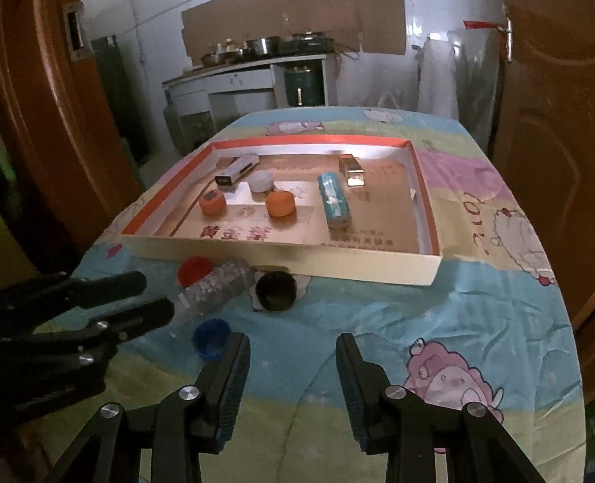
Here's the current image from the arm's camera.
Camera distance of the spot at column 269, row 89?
Roughly 1717 mm
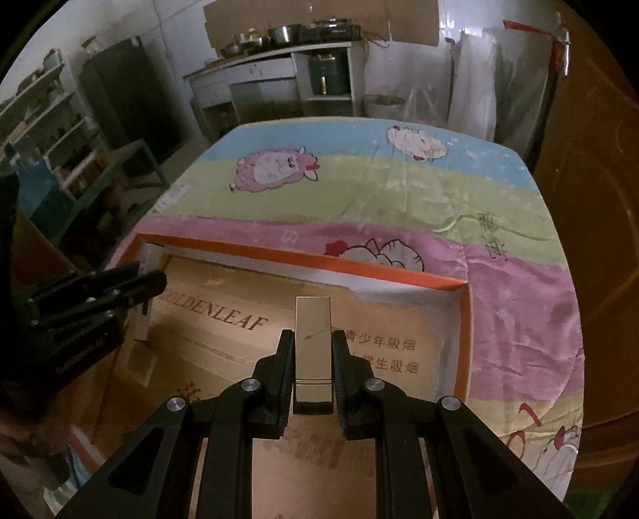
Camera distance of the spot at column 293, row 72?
Roughly 1093 mm
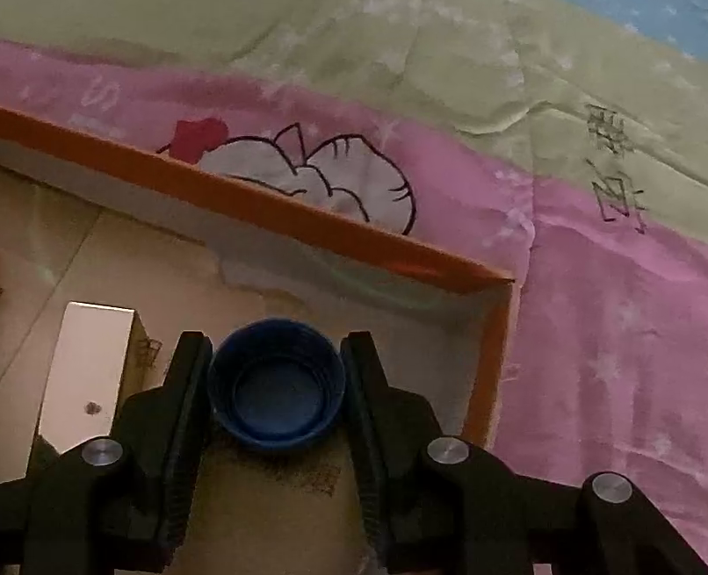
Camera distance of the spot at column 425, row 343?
Roughly 136 mm
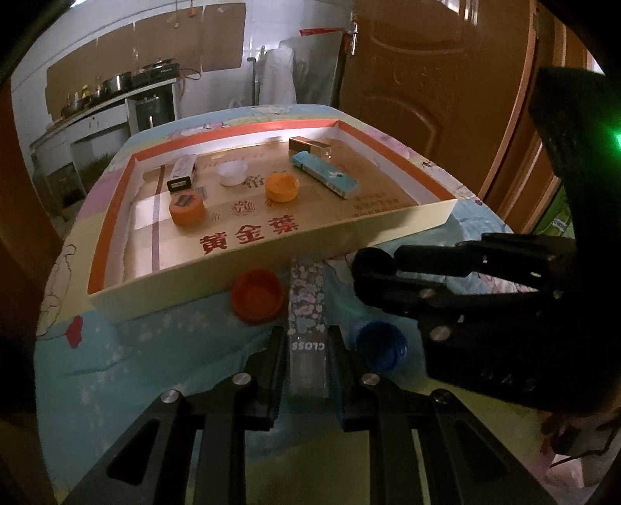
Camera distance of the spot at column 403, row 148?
Roughly 363 mm
